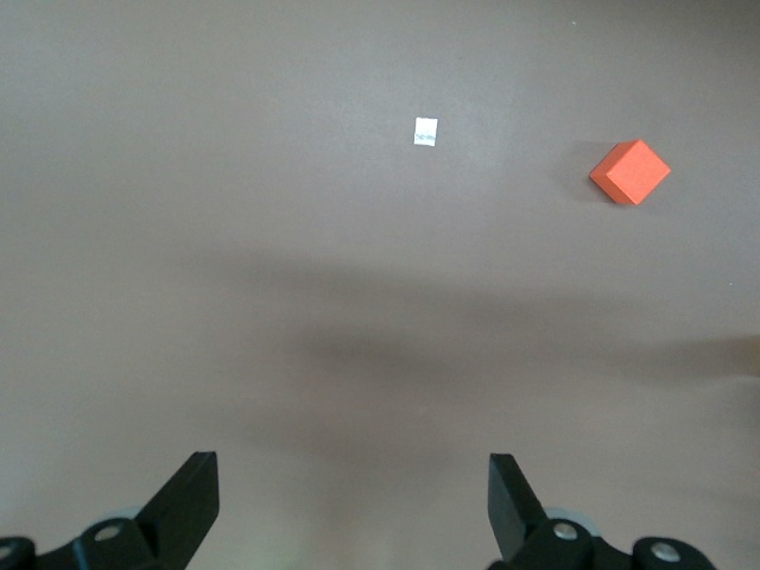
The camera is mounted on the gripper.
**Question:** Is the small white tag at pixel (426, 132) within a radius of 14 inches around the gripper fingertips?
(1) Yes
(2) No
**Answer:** 2

